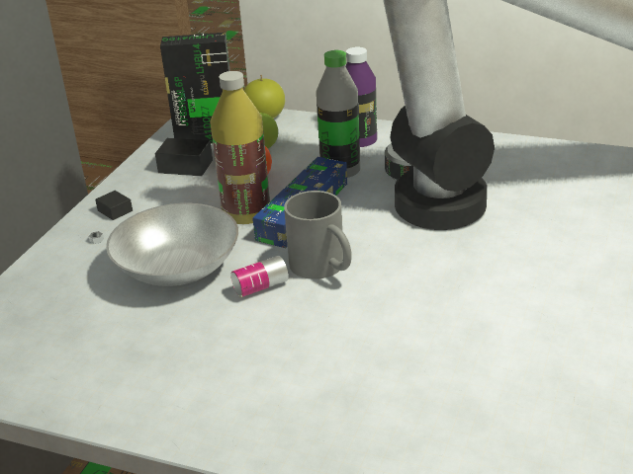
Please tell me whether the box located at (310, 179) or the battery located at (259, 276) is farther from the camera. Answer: That would be the box.
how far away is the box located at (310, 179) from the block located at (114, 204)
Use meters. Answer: Roughly 0.27 m.
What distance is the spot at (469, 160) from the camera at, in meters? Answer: That's 1.18 m.
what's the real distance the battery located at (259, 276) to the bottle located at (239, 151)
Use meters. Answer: Best guess: 0.18 m.
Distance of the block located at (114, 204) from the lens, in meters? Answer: 1.28 m, roughly.
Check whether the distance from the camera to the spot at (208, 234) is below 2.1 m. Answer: Yes
